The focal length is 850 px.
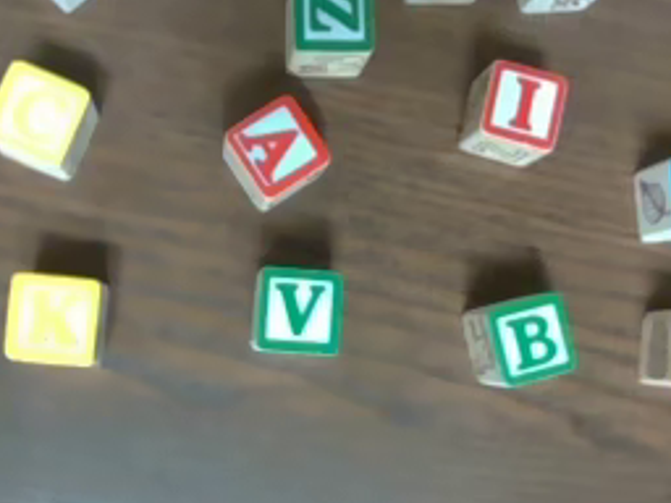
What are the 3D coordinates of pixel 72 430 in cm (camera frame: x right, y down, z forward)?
(-10.0, 6.8, 31.7)

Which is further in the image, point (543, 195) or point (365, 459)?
point (543, 195)

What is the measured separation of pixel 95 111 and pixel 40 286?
7.2 centimetres

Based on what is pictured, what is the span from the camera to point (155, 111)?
0.34 metres

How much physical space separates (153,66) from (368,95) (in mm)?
86

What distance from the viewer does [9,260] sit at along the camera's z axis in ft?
1.05

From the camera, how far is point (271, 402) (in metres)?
0.33

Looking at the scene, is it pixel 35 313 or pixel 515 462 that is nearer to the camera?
pixel 35 313

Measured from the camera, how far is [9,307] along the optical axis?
29.0 centimetres

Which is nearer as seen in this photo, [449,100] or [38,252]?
[38,252]

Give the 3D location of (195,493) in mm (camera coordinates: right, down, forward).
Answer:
(-54, 94, 322)

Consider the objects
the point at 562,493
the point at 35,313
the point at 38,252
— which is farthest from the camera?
the point at 562,493

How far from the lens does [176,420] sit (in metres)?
0.32

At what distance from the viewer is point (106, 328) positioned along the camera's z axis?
324 mm

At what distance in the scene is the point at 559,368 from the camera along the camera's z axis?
319 mm

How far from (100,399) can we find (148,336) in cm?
3.0

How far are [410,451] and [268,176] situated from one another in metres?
0.12

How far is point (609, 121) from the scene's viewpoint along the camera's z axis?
14.38 inches

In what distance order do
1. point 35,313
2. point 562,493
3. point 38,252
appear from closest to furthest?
point 35,313, point 38,252, point 562,493

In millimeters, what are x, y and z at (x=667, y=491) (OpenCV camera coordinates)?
(138, 100, 352)

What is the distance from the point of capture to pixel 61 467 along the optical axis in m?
0.32

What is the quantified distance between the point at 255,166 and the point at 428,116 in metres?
0.08

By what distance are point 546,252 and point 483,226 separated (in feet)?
0.09
